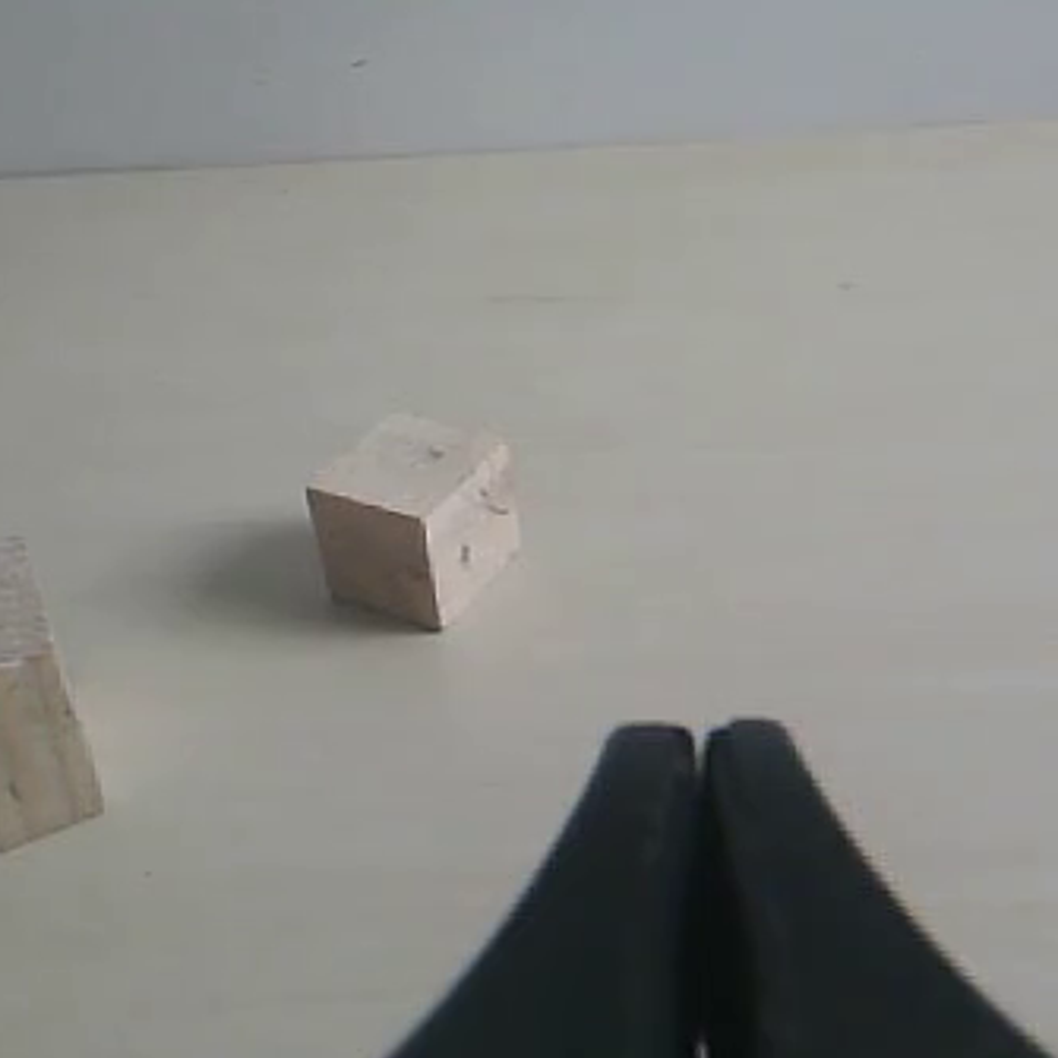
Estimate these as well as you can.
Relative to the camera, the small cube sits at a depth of 40.0 cm.
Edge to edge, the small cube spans 5.5 cm.
